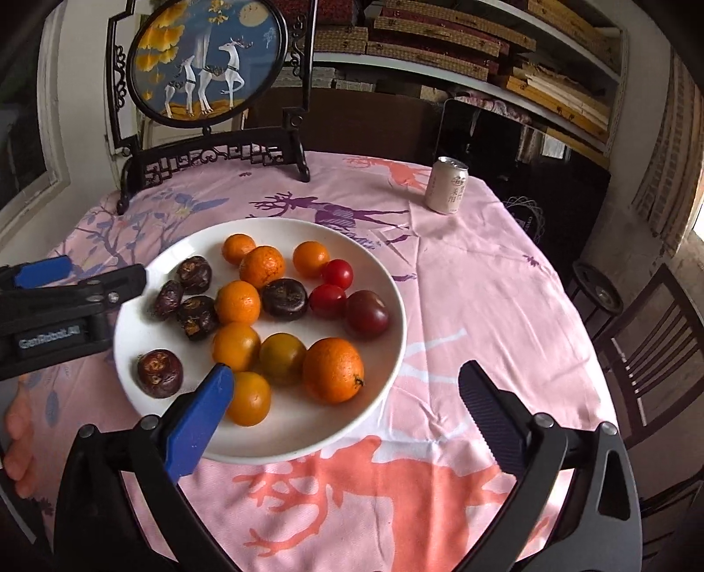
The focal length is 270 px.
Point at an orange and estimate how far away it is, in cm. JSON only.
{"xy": [333, 368], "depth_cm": 16.4}
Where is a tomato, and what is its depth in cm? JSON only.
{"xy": [338, 273], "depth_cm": 24.8}
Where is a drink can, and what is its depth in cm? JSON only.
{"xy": [451, 173], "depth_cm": 38.5}
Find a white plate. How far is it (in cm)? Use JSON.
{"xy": [297, 427], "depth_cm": 16.3}
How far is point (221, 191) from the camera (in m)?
0.415
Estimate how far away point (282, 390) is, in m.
0.187
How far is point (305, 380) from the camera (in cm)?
17.0
